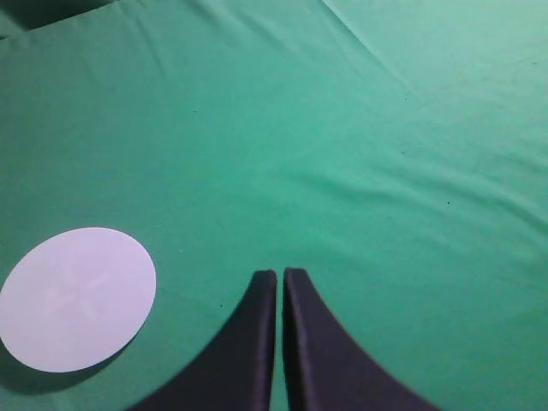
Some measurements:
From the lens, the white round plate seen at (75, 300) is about 33.4 cm away.
